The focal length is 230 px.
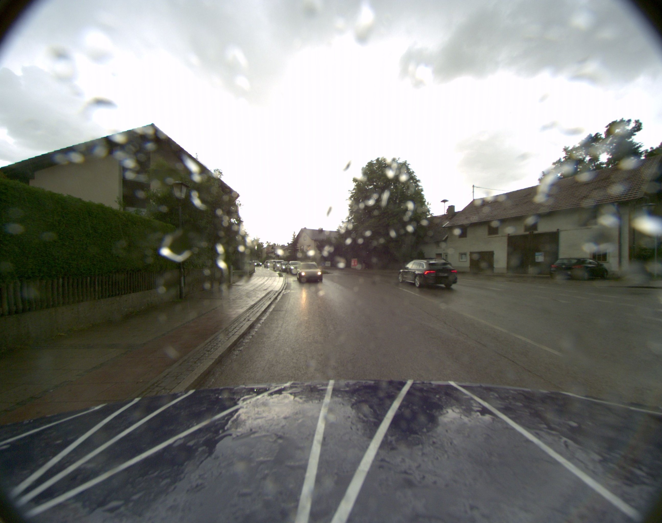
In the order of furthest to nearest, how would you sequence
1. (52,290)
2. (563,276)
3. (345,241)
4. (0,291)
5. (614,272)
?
1. (345,241)
2. (614,272)
3. (563,276)
4. (52,290)
5. (0,291)

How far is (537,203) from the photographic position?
21.0 meters

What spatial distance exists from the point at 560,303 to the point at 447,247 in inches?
817

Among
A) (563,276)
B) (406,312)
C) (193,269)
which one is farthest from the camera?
(563,276)

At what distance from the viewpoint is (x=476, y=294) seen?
10332 mm

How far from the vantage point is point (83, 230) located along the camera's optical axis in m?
4.81

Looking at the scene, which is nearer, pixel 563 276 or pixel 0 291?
pixel 0 291

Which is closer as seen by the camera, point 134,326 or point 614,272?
point 134,326

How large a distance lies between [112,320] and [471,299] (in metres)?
11.5

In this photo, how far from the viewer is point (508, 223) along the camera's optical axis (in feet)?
72.2

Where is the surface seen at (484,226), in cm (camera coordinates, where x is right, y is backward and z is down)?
(1566, -2399, -392)

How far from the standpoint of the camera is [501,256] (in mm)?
22546

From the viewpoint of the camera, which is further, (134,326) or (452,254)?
(452,254)

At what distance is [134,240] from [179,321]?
97.3 inches

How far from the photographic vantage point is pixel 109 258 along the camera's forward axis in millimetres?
5400

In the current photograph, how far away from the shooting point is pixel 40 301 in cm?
412

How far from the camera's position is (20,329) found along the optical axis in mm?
3767

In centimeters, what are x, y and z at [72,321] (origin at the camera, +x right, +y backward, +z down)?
(-512, -459, 113)

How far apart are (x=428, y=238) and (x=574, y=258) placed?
13.6 metres

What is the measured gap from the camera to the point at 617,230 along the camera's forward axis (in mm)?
16135

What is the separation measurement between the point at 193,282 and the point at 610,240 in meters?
26.3

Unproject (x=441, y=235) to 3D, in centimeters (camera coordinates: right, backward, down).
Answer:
(1346, -2870, -349)

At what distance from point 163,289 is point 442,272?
1067 centimetres
